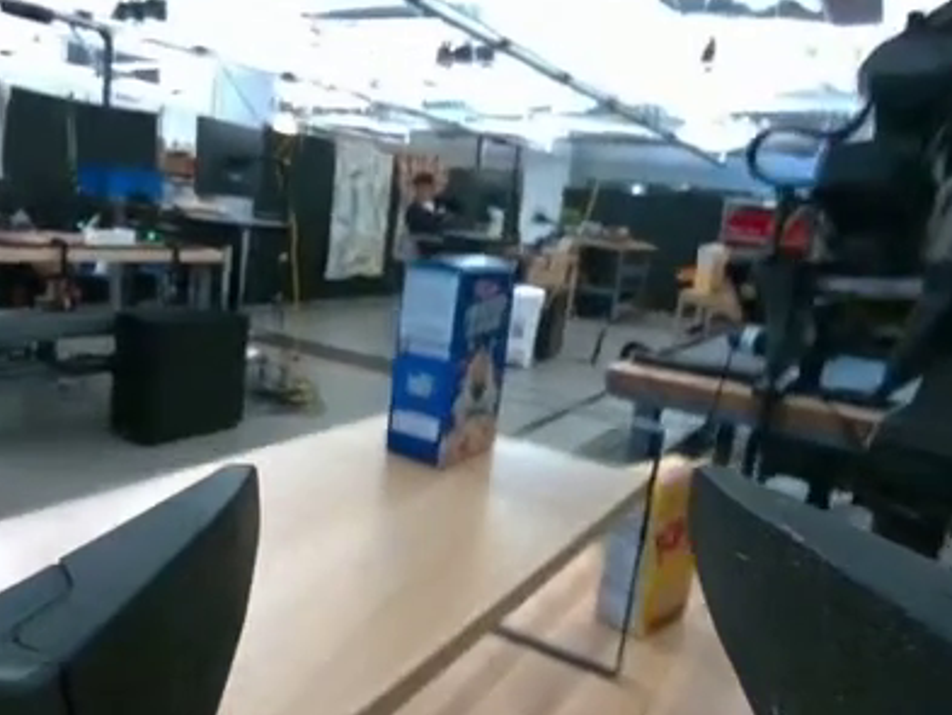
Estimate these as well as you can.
Within 44 mm, is the end effector aimed at the blue box at (459, 292)?
(A) Yes
(B) No
(B)
